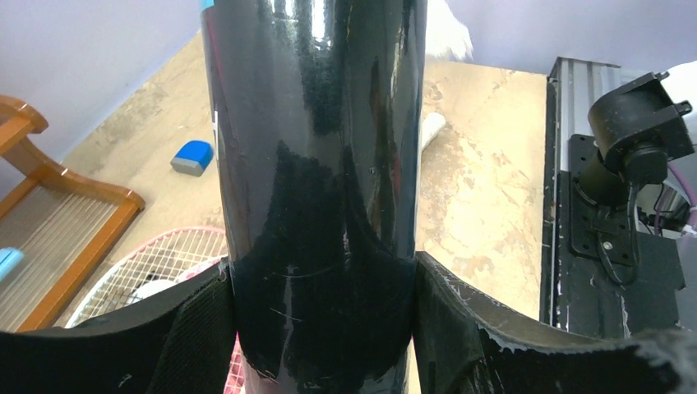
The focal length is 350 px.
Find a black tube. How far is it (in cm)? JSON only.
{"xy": [316, 61], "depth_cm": 8.2}
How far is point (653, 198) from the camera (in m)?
0.433
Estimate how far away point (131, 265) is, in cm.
42.7
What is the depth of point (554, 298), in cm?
37.8
